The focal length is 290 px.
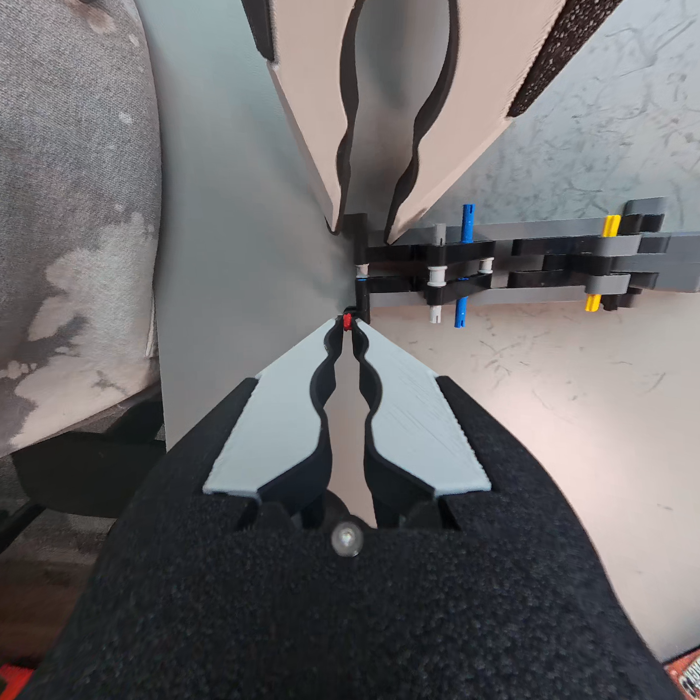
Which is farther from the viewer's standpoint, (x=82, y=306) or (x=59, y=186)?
(x=82, y=306)

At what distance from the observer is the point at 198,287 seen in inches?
6.57

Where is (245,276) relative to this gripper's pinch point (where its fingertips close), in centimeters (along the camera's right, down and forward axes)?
(-5.9, -2.7, 1.3)

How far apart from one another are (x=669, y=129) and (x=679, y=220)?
0.152ft

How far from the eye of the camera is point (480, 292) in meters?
0.154

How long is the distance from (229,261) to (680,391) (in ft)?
0.987

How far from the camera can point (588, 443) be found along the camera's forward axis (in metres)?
0.211

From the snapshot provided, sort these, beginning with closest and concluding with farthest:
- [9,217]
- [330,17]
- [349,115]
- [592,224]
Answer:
[330,17], [349,115], [9,217], [592,224]

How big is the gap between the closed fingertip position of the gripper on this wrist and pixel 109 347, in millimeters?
139

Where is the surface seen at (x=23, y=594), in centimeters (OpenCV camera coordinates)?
(-146.6, 109.9, 132.1)

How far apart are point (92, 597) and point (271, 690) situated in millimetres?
34

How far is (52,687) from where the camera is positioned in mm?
40

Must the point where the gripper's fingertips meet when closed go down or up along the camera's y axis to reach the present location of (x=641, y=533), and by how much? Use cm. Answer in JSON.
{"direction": "down", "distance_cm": 16.6}

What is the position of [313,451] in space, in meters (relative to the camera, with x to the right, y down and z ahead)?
(-0.009, 0.025, 0.071)

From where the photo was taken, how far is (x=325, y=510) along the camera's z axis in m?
0.209

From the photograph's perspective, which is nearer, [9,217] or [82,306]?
[9,217]

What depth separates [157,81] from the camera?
5.29 inches

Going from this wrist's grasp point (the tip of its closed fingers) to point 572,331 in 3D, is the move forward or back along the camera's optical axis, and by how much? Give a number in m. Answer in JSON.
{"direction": "forward", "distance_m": 0.029}

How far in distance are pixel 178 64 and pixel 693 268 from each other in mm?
237

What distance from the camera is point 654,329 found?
0.596ft

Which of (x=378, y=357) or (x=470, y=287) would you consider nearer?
(x=378, y=357)

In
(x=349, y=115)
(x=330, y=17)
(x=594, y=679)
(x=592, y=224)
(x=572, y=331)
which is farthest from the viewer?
(x=572, y=331)

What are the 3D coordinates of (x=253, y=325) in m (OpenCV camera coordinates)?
(-0.058, -0.014, 0.175)

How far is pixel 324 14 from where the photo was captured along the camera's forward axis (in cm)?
7.1

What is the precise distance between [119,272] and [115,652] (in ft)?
0.510

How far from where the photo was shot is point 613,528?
241 millimetres

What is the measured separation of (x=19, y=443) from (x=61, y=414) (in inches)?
0.91
